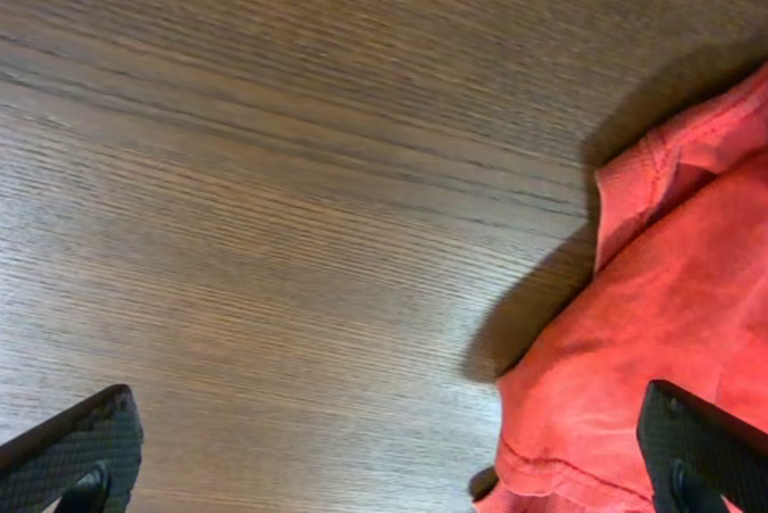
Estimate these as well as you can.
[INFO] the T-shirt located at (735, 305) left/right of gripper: right
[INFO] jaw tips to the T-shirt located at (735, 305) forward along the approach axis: 3.0 inches
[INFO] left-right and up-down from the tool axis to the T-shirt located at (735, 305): right 4.7 inches, down 1.2 inches
